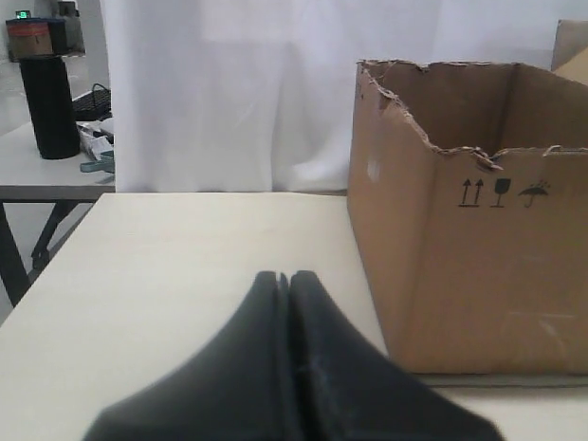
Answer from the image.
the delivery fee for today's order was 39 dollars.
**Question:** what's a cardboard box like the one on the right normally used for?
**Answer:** it's normally used for packing, storing or shipping things.

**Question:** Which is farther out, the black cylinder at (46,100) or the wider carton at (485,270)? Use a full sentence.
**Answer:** For the black cylinder at (46,100) versus the wider carton at (485,270), the deeper object is the black cylinder.

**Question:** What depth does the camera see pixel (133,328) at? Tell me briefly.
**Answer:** Pixel (133,328) is at a depth of 438 millimetres.

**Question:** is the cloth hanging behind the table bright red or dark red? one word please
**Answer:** white

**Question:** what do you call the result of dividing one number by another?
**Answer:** the quotient

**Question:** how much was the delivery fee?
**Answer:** the delivery fee was 39 dollars.

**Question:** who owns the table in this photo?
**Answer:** i can't tell who owns the table from a photo.

